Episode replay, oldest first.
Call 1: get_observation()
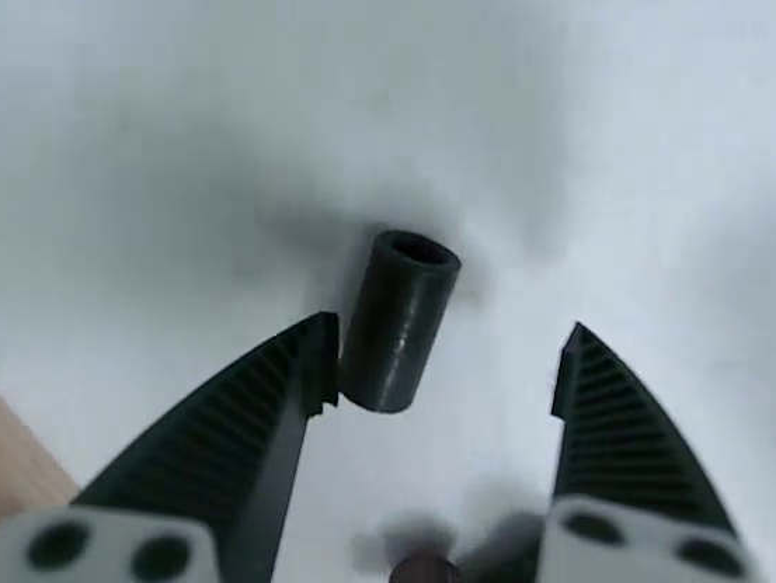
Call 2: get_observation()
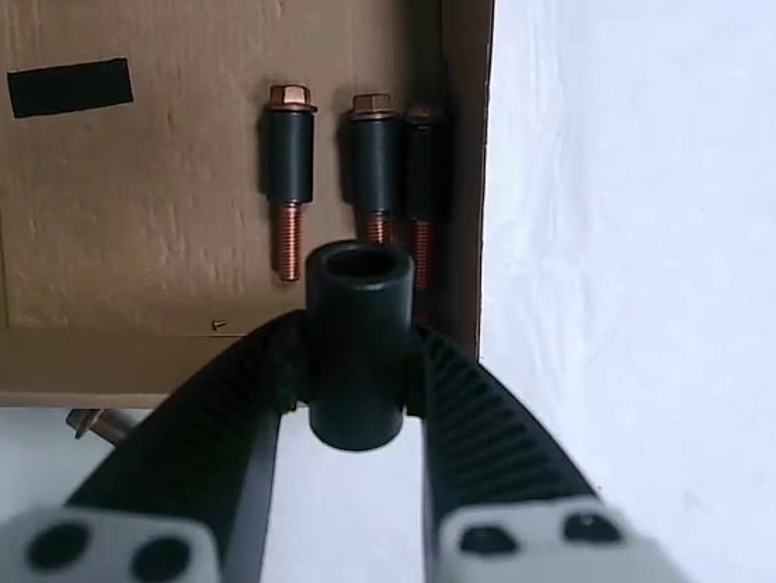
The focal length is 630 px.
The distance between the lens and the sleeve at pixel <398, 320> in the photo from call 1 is 11.8 centimetres.
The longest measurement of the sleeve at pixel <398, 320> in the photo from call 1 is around 3.6 centimetres.
